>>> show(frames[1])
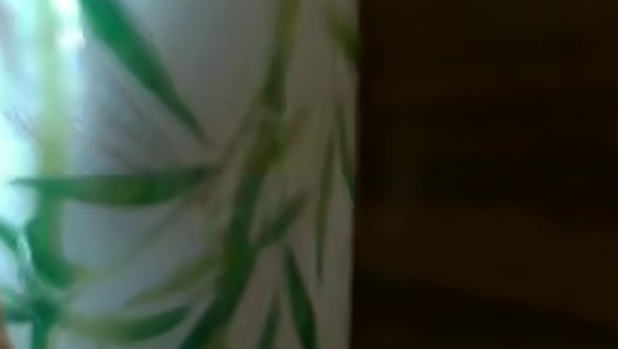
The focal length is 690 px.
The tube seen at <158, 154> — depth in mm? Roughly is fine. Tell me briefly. Roughly 56mm.
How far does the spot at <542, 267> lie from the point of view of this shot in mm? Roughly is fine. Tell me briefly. 88mm or so.
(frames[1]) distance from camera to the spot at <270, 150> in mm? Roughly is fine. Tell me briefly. The depth is 62mm.
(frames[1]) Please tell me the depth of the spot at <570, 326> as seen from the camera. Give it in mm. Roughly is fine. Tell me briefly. Looks like 88mm.
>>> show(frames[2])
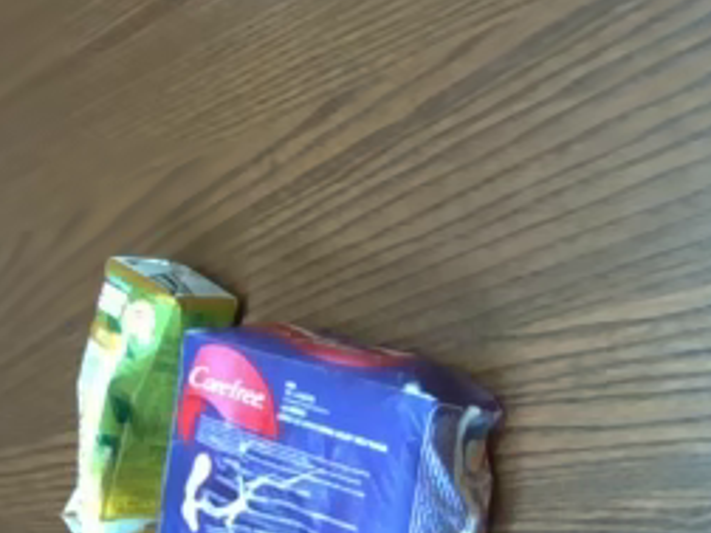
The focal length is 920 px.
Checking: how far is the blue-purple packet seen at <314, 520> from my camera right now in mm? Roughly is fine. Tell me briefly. It's roughly 319mm from the lens.
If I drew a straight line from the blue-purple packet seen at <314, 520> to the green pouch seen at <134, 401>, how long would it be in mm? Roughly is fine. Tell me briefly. Just about 129mm.
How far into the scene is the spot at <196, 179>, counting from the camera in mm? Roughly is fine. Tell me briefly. Maybe 461mm.
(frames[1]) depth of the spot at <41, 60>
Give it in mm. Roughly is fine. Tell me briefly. Approximately 54mm.
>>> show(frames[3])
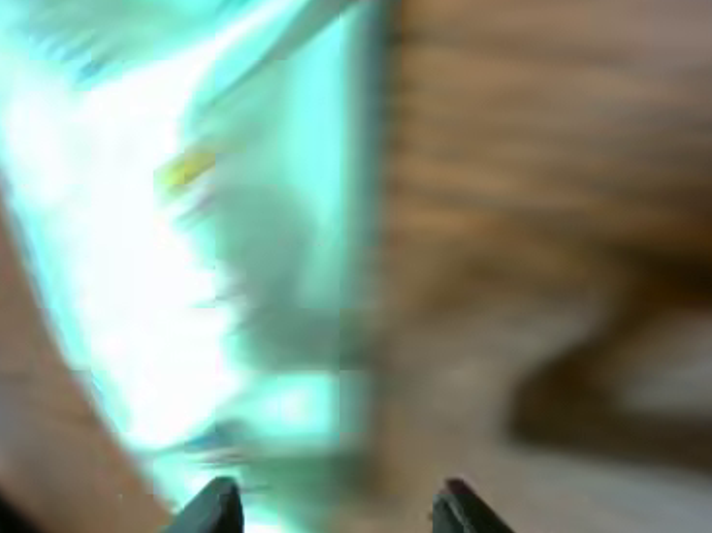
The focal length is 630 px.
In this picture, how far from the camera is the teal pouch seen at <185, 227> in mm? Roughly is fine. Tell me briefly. Around 119mm.
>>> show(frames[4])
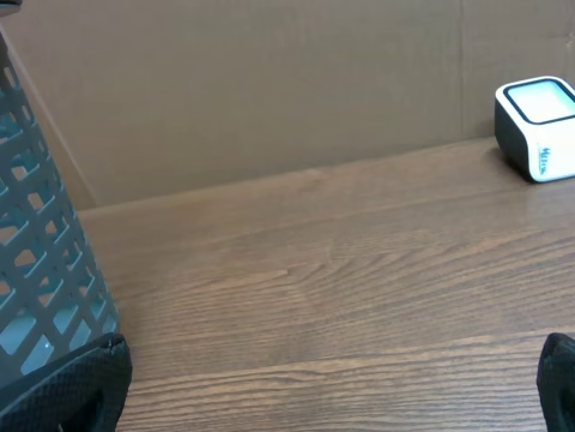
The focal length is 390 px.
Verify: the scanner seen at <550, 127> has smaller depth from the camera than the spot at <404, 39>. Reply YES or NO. YES.
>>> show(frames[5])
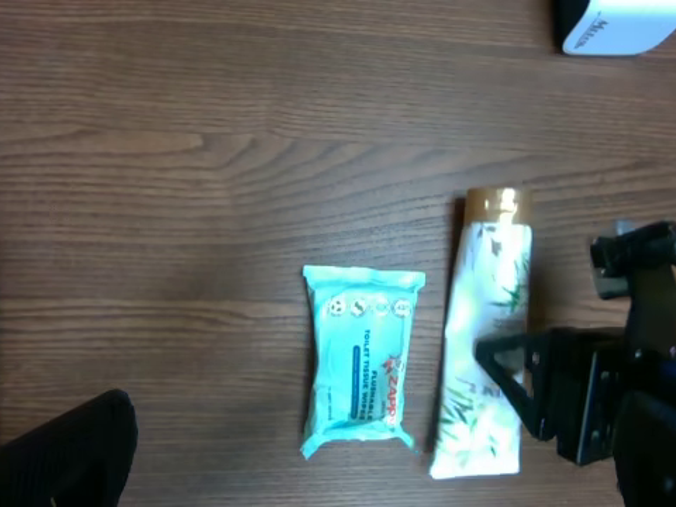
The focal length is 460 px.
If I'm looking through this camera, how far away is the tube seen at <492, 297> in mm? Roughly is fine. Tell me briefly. The tube seen at <492, 297> sits about 312mm away.
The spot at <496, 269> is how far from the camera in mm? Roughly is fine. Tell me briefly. 312mm, roughly.
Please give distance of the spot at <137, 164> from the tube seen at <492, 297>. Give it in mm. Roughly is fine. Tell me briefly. Estimated: 271mm.
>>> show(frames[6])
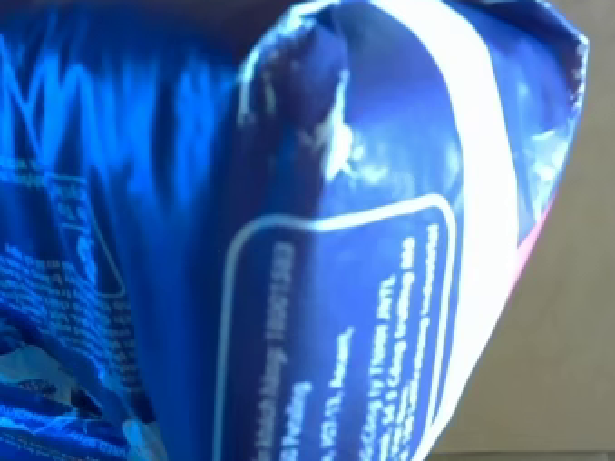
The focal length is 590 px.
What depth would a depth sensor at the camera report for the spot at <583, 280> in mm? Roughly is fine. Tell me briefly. It's about 355mm away.
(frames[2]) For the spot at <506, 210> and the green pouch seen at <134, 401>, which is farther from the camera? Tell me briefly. It's the green pouch seen at <134, 401>.
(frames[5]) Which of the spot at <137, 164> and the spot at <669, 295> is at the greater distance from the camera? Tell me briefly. The spot at <137, 164> lies farther out.
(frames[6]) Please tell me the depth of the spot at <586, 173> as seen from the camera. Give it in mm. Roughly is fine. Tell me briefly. It's about 266mm away.
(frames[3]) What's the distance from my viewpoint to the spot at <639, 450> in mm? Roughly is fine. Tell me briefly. The depth is 89mm.
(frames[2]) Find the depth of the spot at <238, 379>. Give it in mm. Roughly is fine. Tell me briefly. Maybe 351mm.
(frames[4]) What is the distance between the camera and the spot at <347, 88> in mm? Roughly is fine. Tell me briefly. Approximately 579mm.
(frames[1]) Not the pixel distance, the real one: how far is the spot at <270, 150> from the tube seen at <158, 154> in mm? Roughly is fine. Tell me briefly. 11mm
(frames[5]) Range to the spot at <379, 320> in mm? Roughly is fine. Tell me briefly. Estimated at 319mm.
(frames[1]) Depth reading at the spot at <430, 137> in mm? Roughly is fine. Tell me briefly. Depth: 89mm.
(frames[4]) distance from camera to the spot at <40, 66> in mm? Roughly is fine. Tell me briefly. Its depth is about 642mm.
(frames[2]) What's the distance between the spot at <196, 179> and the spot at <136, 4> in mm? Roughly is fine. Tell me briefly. Approximately 111mm.
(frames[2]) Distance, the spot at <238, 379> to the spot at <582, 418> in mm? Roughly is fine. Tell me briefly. They're about 129mm apart.
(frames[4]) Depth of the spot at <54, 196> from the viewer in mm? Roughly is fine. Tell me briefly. The depth is 282mm.
